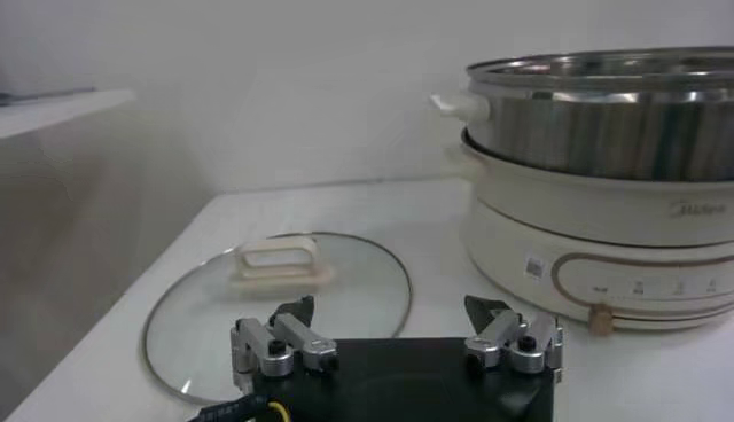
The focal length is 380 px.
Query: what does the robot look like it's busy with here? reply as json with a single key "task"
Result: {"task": "handling the glass lid of an electric cooker"}
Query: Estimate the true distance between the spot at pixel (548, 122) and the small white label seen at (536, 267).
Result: 13.3 centimetres
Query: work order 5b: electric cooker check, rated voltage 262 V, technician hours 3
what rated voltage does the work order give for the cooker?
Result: the work order gives a rated voltage of 262 V.
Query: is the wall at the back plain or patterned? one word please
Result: plain
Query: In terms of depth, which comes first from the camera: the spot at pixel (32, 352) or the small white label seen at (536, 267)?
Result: the small white label seen at (536, 267)
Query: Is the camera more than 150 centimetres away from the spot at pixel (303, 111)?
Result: no
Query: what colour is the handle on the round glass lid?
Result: cream or off-white
